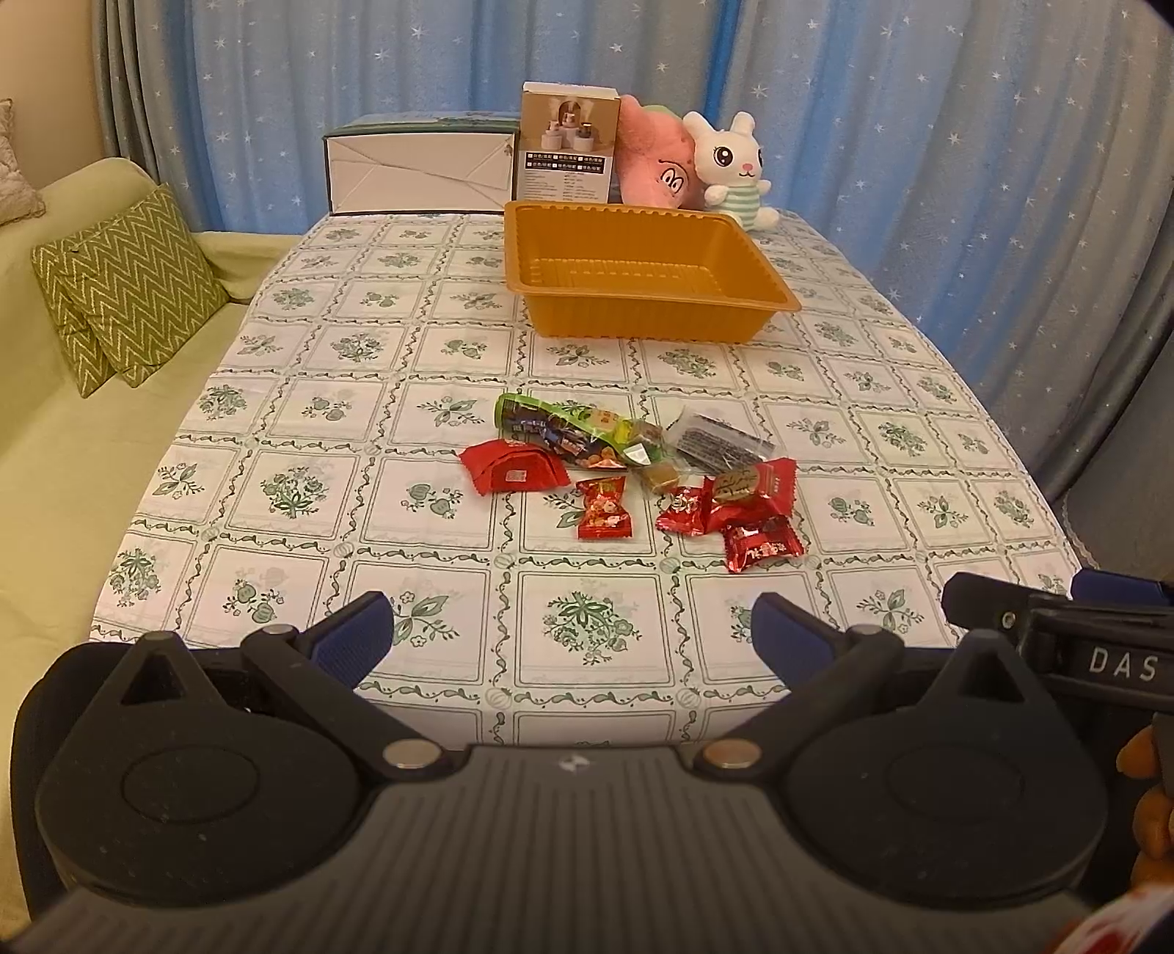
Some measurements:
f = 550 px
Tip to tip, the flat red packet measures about 6.5 centimetres.
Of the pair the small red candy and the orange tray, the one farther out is the orange tray.
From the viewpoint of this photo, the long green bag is 37.3 centimetres away.
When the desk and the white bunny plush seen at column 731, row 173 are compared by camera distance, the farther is the white bunny plush.
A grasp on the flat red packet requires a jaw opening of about 3.3 centimetres.
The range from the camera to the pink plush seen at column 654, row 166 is 69.9 centimetres.
